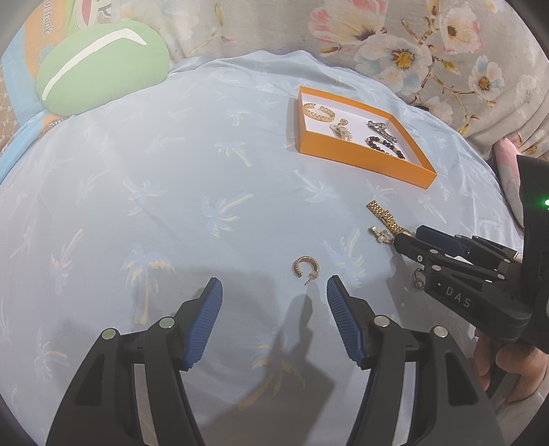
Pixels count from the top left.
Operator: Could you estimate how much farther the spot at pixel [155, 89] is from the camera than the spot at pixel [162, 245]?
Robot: 17.4 centimetres
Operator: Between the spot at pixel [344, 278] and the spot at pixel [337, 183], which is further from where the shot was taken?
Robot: the spot at pixel [337, 183]
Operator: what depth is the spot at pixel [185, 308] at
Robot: 8.5 centimetres
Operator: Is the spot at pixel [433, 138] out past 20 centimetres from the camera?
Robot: yes
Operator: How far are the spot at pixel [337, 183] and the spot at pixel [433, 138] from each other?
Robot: 40.0 centimetres
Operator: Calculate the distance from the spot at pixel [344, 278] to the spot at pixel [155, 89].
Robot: 45.0 centimetres
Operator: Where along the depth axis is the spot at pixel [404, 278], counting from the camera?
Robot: 15.9 centimetres
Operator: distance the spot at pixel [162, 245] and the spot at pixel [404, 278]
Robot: 20.0 centimetres
